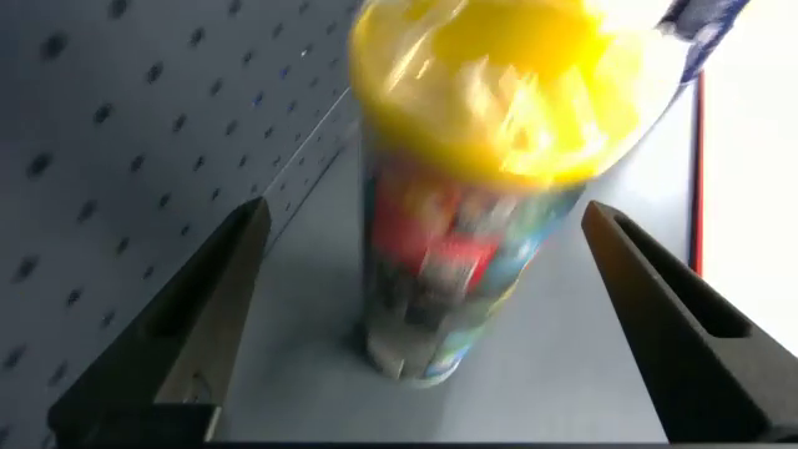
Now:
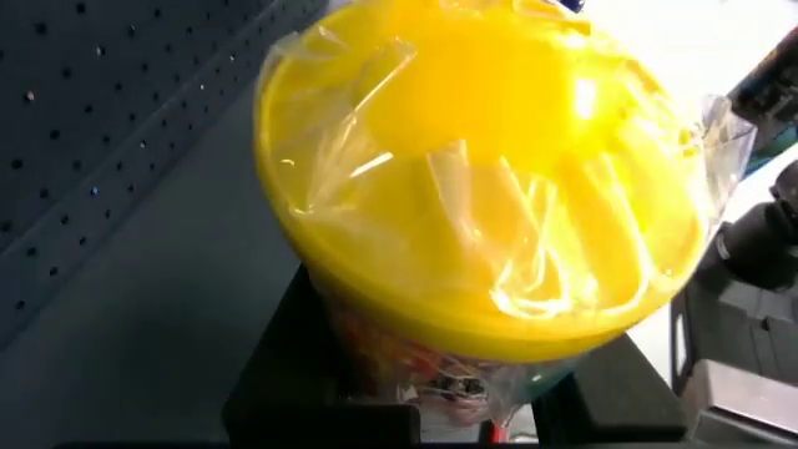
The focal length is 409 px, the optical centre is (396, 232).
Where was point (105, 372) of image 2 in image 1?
[314, 333]
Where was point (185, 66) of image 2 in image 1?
hidden
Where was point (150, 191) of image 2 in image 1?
[327, 168]
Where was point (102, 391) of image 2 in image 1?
[315, 349]
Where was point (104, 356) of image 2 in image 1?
[311, 318]
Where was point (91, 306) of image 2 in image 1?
[294, 272]
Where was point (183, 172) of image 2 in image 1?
[354, 151]
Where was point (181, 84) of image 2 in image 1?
hidden
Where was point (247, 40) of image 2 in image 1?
hidden
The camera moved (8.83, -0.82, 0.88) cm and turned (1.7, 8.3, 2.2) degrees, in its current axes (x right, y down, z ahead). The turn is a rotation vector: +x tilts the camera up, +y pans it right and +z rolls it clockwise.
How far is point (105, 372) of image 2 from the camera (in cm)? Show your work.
Match in image 1: (314, 333)
Lens distortion: small
Without the rotation = (314, 333) rotated by (-1.7, -8.3, -2.2) degrees = (254, 355)
Shift in x = 254 − 105 = 149 px
Pixels from centre = 254 − 396 = -142 px
Depth = (focal length × move right − pixels from centre × move ahead) / shift = (409 × 8.83 − (-142) × 0.88) / 149 = (3611.47 − (-124.96)) / 149 = 3736.43 / 149 = 25.1 cm
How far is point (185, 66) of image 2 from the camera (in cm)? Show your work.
Match in image 1: hidden, so can't triangulate
Depth by eye ≈ 32.5 cm
